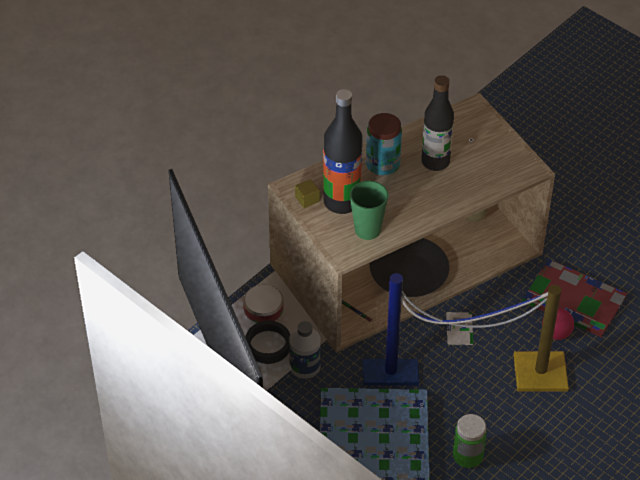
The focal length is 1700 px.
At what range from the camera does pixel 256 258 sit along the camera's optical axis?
4.83 meters

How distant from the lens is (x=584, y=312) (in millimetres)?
3594

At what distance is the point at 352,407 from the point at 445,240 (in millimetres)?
515

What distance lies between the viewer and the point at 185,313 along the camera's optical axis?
4697mm

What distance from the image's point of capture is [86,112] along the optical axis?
5.21 meters

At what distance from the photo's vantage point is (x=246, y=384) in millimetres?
2938

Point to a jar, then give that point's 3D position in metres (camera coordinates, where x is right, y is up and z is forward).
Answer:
[469, 441], at (0.289, -0.390, 3.284)

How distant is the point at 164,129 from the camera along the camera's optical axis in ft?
16.93

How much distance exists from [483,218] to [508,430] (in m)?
0.54

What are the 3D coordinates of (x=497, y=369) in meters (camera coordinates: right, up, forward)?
(0.367, -0.268, 3.511)

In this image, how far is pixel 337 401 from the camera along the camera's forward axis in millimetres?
3406

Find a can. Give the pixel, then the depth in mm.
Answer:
(263, 303), 3576 mm

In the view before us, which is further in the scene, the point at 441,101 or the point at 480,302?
the point at 480,302

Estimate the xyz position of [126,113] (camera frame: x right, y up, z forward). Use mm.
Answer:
(-593, 388, 5203)

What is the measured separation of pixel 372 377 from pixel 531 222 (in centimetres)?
51.4

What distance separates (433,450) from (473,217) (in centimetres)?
59.3

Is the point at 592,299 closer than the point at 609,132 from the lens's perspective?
Yes

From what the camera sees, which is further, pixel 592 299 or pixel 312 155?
pixel 312 155

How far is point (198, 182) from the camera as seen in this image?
501.7 cm
